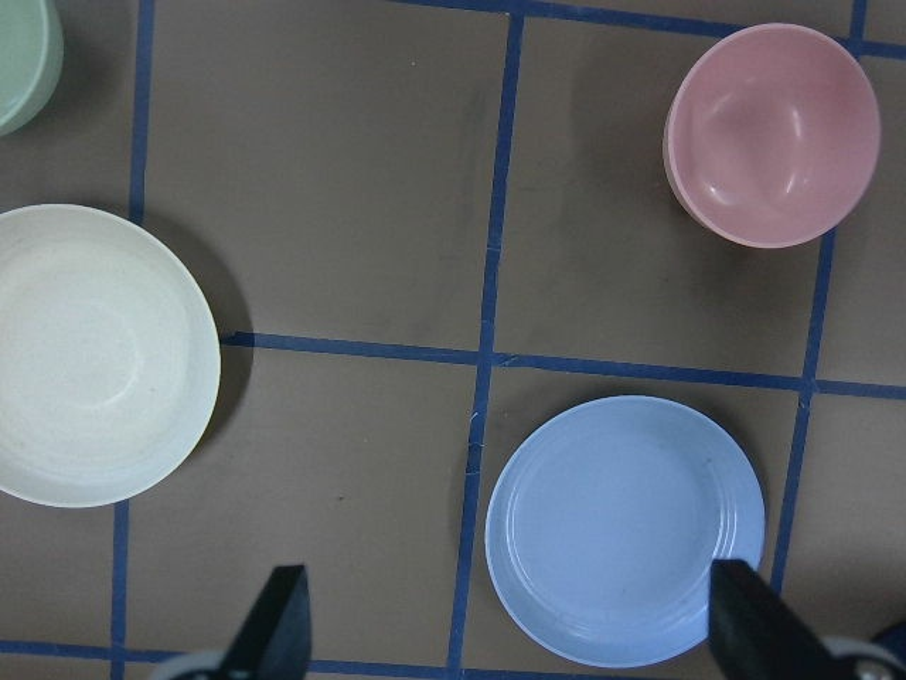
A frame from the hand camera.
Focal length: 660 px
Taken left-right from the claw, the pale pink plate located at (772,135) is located 8.0 in to the right.
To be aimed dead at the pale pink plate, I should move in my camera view up.
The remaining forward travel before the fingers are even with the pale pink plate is 12.1 in.
